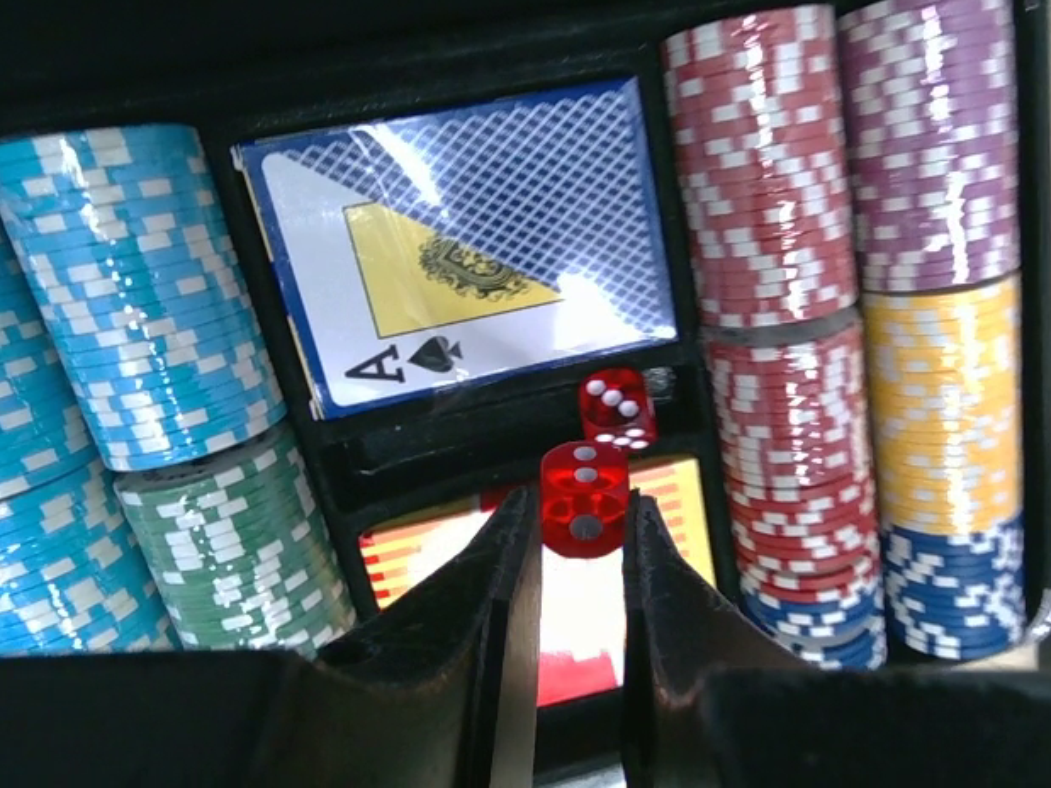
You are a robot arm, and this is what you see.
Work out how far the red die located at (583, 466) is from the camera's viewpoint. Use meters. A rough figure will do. 0.14
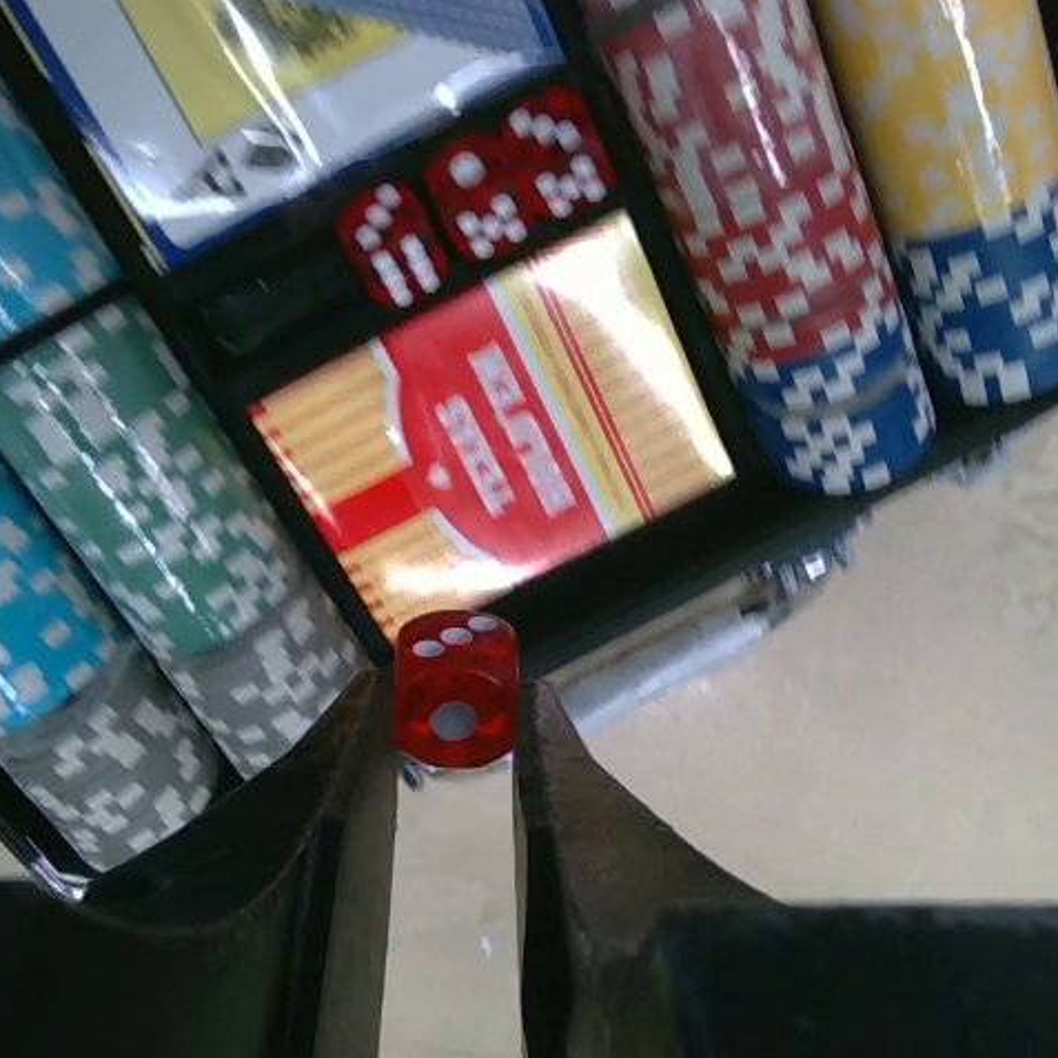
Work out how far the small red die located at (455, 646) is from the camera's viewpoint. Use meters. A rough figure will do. 0.14
